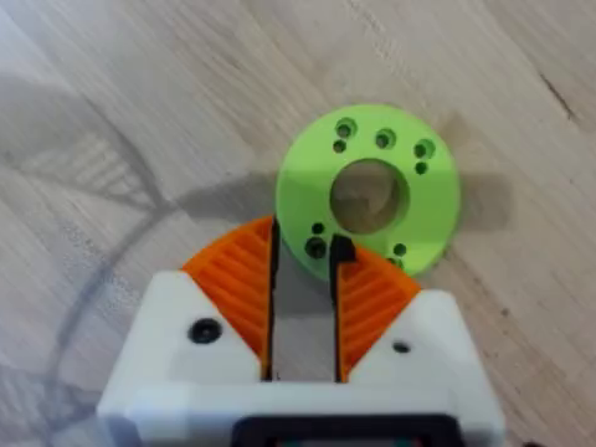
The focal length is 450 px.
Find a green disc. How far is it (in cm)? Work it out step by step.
Position in the image: (361, 132)
Opposite edges: (275, 193), (459, 187)
Apparent span = √((459 - 275)² + (193 - 187)²) = 184 px
Actual span ≈ 8.6 cm
Distance = focal length × actual span / apparent span = 450 × 8.6 / 184 = 21.0 cm
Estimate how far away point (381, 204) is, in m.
0.230
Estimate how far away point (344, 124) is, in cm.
21.8
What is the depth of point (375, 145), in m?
0.213
